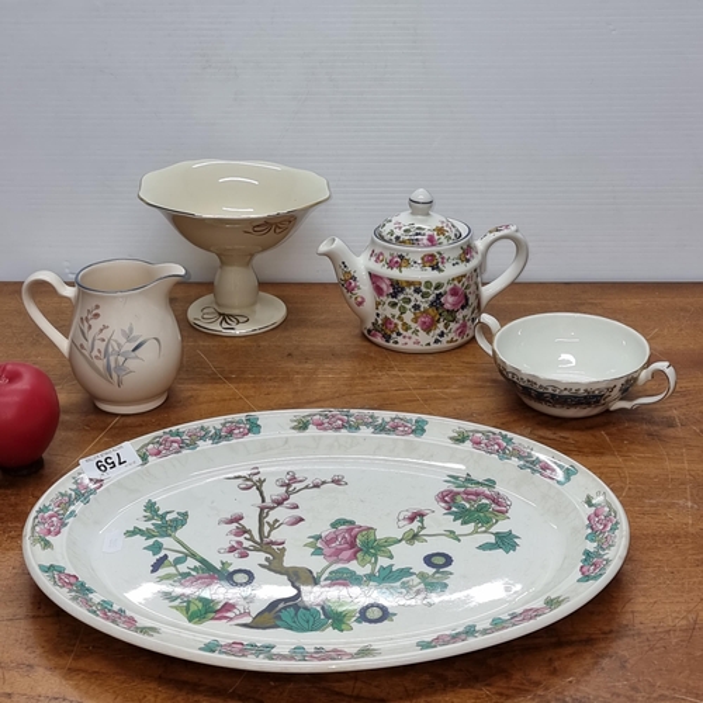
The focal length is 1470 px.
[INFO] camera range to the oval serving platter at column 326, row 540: 93.2 cm
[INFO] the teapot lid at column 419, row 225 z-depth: 111.8 cm
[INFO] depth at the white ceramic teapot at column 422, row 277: 110.6 cm
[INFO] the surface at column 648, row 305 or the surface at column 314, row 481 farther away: the surface at column 648, row 305
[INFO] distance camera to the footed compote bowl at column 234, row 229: 111.6 cm
